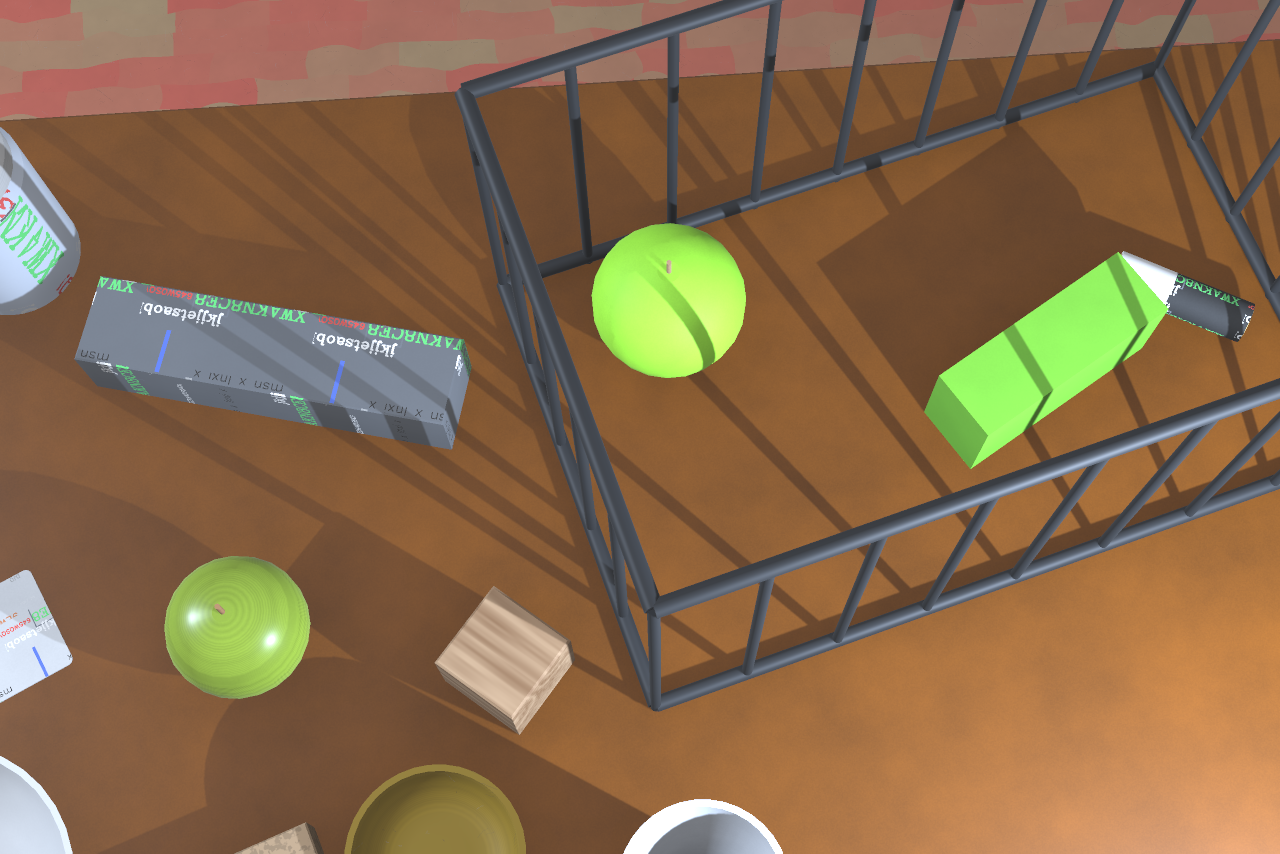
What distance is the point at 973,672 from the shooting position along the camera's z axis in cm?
84.2

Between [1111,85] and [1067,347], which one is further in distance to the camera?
[1111,85]

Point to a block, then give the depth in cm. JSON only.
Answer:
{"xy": [1044, 359], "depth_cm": 84.0}

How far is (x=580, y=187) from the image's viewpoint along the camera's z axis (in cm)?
83.3

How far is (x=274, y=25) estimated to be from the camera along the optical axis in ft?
6.645

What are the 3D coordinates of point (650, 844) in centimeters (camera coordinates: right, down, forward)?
(0.4, 17.7, 75.0)

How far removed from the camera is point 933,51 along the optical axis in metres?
2.003

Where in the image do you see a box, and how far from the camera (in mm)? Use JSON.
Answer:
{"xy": [275, 362], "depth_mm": 857}

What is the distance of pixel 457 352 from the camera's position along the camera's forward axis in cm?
85.8

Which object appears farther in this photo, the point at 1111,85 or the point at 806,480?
the point at 1111,85

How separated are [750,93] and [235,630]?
393mm

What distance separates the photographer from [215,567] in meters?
0.809

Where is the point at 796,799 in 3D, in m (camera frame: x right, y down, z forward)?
(0.073, 0.174, 0.823)

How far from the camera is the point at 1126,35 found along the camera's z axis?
2007 mm

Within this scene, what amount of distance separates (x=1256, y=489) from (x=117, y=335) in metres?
0.561

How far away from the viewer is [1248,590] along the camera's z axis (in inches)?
33.60

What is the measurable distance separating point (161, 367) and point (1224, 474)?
50.2cm

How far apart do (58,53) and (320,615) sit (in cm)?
137.0
